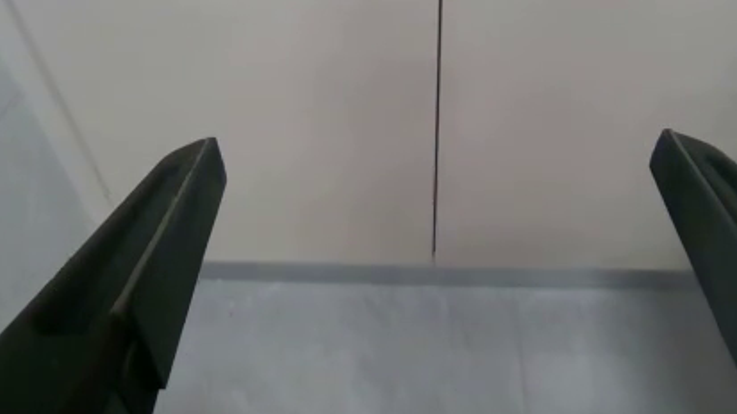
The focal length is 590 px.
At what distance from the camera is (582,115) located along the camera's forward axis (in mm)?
581

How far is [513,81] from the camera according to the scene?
1.831 feet

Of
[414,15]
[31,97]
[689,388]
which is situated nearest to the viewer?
[414,15]

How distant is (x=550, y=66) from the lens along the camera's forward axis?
0.54 m

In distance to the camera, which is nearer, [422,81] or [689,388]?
[422,81]

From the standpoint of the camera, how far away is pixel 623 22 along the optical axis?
50.0 cm

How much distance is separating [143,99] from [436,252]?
1.310ft

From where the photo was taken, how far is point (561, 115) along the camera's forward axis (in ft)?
1.92

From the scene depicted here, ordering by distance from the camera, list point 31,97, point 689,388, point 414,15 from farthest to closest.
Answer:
point 689,388, point 31,97, point 414,15

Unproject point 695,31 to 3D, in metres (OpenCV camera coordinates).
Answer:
(0.295, -0.159, 0.499)

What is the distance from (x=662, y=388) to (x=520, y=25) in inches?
21.58

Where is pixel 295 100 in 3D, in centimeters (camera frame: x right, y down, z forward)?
(-7.4, -11.0, 59.9)

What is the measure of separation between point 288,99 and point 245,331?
1.384 feet

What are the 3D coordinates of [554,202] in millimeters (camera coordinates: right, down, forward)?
(221, -6, 680)

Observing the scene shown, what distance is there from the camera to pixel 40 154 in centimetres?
65.3

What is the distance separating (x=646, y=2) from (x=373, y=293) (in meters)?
0.58

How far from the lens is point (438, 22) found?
0.52 m

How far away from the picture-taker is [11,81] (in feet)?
1.97

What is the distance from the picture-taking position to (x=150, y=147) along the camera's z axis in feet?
2.17

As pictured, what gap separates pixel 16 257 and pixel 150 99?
22.0 cm

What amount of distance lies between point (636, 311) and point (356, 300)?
0.42m

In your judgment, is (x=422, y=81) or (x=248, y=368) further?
(x=248, y=368)

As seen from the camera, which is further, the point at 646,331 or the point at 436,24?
the point at 646,331
